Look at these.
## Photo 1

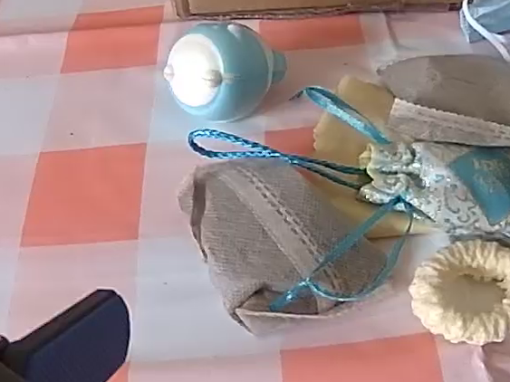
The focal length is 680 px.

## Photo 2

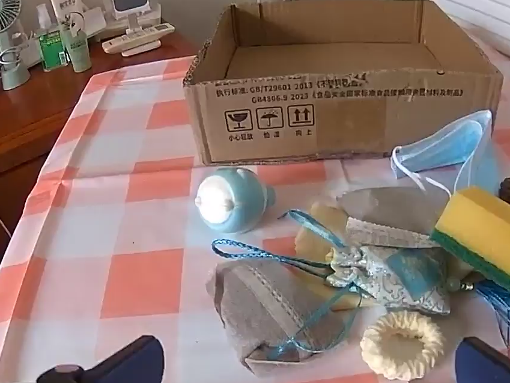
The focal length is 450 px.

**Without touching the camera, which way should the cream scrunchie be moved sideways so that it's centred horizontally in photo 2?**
left

